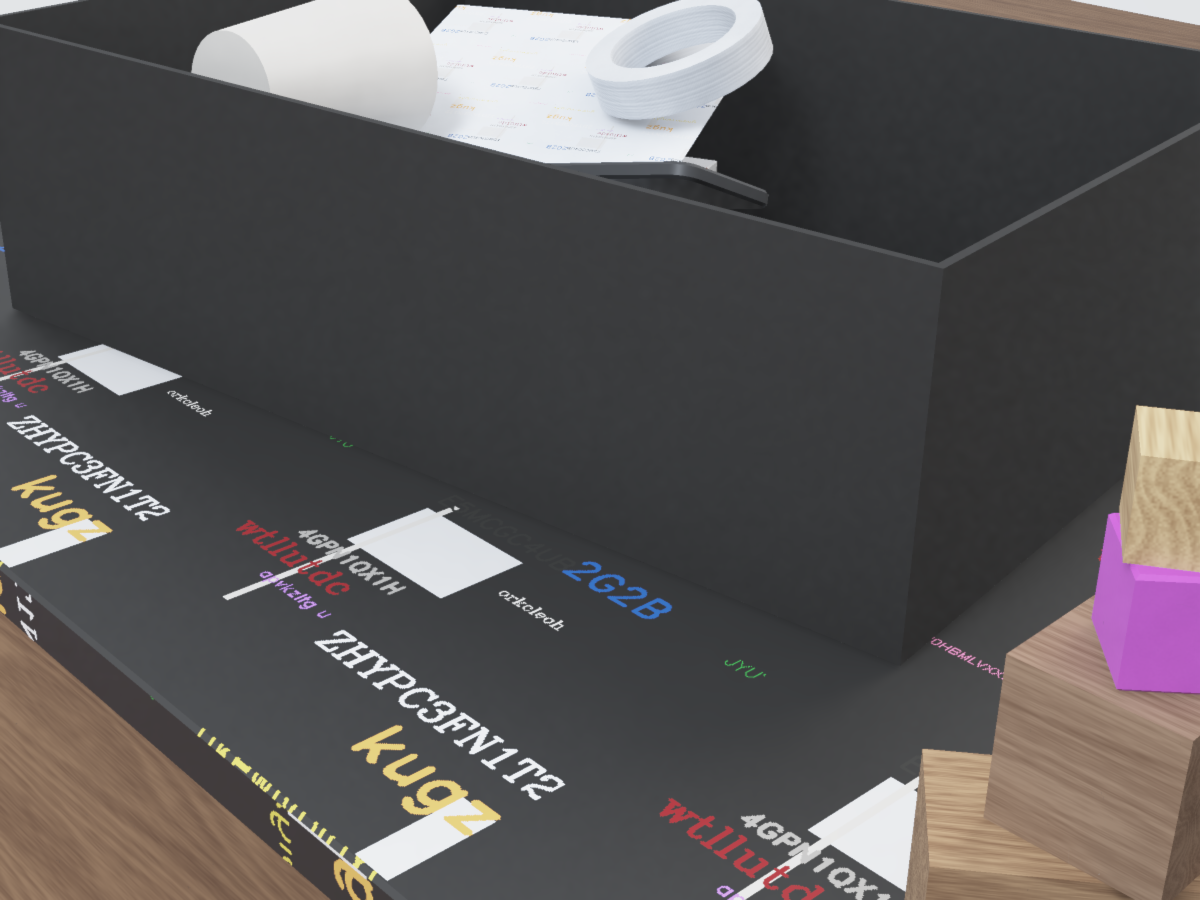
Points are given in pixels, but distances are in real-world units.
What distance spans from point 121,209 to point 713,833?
20.14 inches

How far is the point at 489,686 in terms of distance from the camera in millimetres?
691

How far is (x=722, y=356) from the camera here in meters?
0.71

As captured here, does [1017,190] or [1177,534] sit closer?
[1177,534]

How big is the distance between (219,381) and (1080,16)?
5242mm

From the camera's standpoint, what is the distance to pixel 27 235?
1.00 m

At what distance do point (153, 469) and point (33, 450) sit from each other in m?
0.07

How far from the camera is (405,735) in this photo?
660 millimetres

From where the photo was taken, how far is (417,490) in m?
0.84

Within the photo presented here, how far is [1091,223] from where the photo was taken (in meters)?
0.73

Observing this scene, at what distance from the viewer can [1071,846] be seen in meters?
0.49

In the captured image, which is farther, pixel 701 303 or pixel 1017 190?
pixel 1017 190

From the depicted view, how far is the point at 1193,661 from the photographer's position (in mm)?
467

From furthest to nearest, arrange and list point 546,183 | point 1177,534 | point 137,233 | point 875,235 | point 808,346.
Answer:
point 875,235 → point 137,233 → point 546,183 → point 808,346 → point 1177,534

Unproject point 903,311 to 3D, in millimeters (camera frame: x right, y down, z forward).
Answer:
(113, -51, 649)

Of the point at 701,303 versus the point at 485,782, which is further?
the point at 701,303

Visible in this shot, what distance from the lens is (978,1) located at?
5.86m

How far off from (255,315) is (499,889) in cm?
40.4

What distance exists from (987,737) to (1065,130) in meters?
0.47

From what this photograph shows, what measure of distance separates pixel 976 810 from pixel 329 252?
0.45 metres

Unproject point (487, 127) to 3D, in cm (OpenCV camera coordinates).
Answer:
(-6.5, -18.8, 101.9)

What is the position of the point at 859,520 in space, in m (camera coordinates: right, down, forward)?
(0.103, 0.028, 0.695)

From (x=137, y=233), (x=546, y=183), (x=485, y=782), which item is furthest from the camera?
(x=137, y=233)
